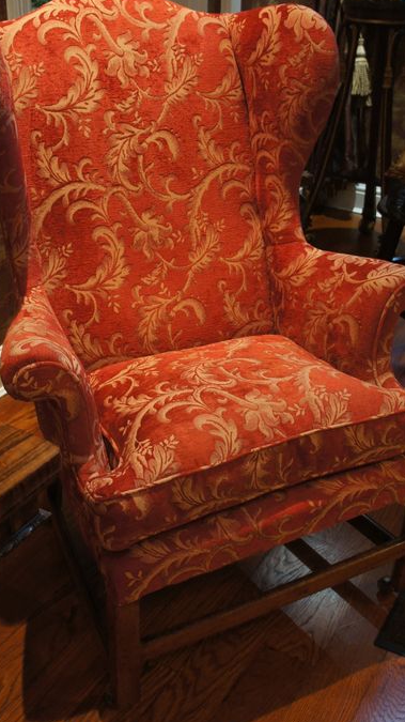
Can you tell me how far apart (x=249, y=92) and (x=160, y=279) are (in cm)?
44

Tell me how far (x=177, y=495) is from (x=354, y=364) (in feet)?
1.71

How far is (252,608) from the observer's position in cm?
144

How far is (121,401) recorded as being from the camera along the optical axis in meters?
1.47

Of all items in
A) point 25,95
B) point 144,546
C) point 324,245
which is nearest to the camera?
point 144,546

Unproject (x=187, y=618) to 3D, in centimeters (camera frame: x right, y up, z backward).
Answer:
(-3, -50, -160)

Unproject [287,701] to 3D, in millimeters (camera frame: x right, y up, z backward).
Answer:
(152, -603, -1456)

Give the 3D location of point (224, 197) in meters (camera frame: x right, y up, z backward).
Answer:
(0.05, 0.35, -1.74)

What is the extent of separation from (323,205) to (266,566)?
2619 mm

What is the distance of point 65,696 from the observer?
57.0 inches

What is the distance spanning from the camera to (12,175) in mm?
1431

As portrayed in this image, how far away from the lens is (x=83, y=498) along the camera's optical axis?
131 cm

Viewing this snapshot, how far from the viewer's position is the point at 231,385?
4.74ft

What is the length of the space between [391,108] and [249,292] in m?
1.98

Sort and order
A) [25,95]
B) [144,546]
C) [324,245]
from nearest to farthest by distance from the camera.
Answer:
[144,546]
[25,95]
[324,245]

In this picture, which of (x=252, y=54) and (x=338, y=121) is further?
(x=338, y=121)

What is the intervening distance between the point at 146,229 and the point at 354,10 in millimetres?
1963

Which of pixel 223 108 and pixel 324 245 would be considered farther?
pixel 324 245

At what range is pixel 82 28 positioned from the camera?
5.19 feet

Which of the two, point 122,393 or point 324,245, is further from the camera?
point 324,245

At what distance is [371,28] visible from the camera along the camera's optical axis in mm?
3247

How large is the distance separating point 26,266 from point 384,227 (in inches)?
61.7

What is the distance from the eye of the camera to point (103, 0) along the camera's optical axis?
5.30ft
